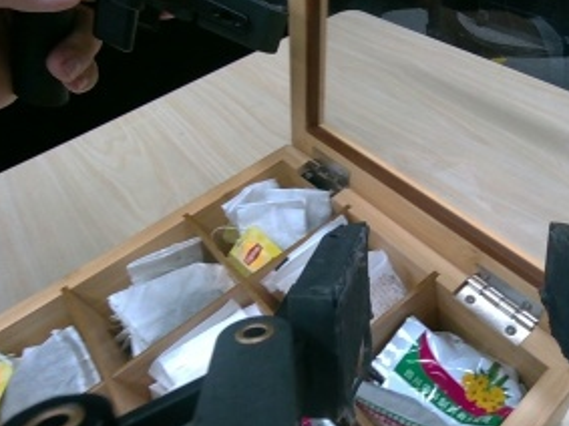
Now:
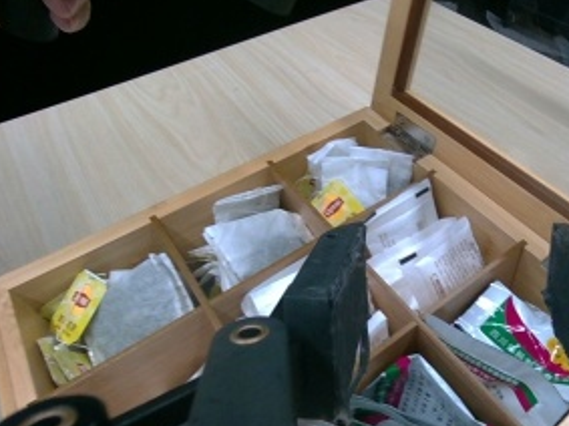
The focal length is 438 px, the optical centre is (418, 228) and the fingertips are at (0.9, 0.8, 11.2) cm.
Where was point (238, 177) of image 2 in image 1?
[152, 236]
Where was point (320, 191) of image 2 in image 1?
[239, 239]
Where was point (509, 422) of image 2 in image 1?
out of view
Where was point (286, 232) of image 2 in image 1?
[204, 286]
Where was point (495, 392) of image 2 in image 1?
out of view
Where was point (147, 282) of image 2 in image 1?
[50, 360]
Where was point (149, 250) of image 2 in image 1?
[54, 326]
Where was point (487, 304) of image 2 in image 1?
[401, 343]
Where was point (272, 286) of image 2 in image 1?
[183, 347]
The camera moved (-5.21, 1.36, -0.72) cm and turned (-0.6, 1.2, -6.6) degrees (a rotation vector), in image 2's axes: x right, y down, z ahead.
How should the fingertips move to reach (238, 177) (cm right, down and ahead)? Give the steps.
Same point in image 1: (152, 236)
Lens distortion: small
Without the rotation = (152, 236) rotated by (0.6, -1.2, 6.6) degrees = (140, 200)
Parallax in x = 140 - 238 = -98 px
Pixels from centre = 140 - 418 = -278 px
Depth = (focal length * move right - pixels from centre * move ahead) / parallax = (438 * (-5.21) - (-278) * (-0.72)) / (-98) = (-2281.98 - 200.16) / (-98) = -2482.14 / (-98) = 25.3 cm
Right of the camera = (x - centre x) * depth / focal length = (238 - 418) * 25.3 / 438 = -10.4 cm
Down from the camera = (y - centre y) * depth / focal length = (177 - 228) * 25.3 / 438 = -2.9 cm
From the fingertips = (right, down, depth) - fingertips = (-10.4, -2.9, 25.3) - (0.9, 0.8, 11.2) = (-11.3, -3.7, 14.1) cm
Would closing now pinch that exact spot? no
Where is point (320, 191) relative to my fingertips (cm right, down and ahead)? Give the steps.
Same point in image 1: (239, 239)
Lens distortion: small
Without the rotation = (239, 239) rotated by (0.6, -1.2, 6.6) degrees = (228, 213)
Parallax in x = 228 - 320 = -92 px
Pixels from centre = 228 - 418 = -190 px
Depth = (focal length * move right - pixels from centre * move ahead) / parallax = (438 * (-5.21) - (-190) * (-0.72)) / (-92) = (-2281.98 - 136.8) / (-92) = -2418.78 / (-92) = 26.3 cm
Right of the camera = (x - centre x) * depth / focal length = (320 - 418) * 26.3 / 438 = -5.9 cm
Down from the camera = (y - centre y) * depth / focal length = (191 - 228) * 26.3 / 438 = -2.2 cm
From the fingertips = (right, down, depth) - fingertips = (-5.9, -2.2, 26.3) - (0.9, 0.8, 11.2) = (-6.8, -3.0, 15.1) cm
Would closing now pinch that exact spot? no
